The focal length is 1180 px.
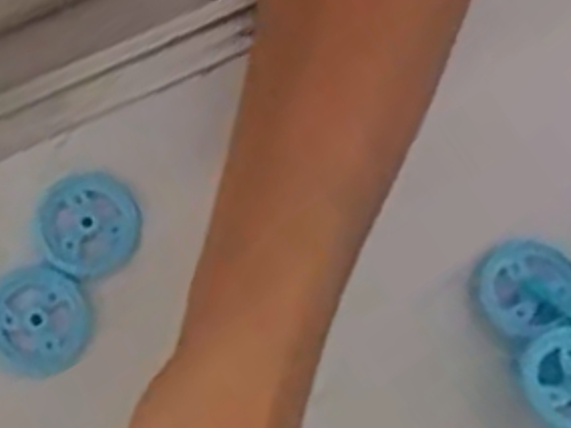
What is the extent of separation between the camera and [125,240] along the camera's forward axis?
0.333m

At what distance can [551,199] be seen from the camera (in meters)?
0.396

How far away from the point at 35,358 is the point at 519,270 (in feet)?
0.449

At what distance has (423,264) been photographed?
0.415m

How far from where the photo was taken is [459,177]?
1.349 feet

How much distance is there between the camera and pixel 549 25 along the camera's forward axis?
392 millimetres

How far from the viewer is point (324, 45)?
285 mm

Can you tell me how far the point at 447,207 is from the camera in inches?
16.28

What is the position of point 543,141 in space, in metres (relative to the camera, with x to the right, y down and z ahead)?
(0.082, -0.023, 0.397)

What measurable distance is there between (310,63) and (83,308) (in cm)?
9.8

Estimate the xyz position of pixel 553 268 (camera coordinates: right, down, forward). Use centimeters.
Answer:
(7.3, 1.5, 33.6)

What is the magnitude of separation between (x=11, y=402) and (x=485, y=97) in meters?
0.188

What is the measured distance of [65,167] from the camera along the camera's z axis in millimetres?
336

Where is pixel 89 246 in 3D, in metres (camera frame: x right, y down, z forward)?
(-0.056, 0.009, 0.332)

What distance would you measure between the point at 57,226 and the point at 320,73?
0.312 feet

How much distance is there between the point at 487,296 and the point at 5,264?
0.442ft

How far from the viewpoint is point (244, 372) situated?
0.256 m
